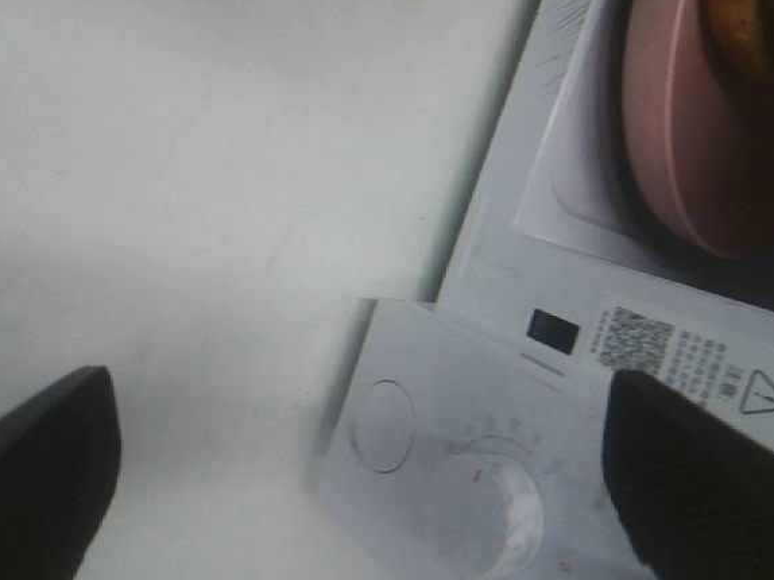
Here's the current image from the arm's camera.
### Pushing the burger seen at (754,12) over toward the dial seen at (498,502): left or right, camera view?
left

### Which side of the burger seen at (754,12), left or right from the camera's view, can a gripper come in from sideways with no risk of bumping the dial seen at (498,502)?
right

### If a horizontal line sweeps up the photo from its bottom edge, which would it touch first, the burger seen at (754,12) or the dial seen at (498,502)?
the dial

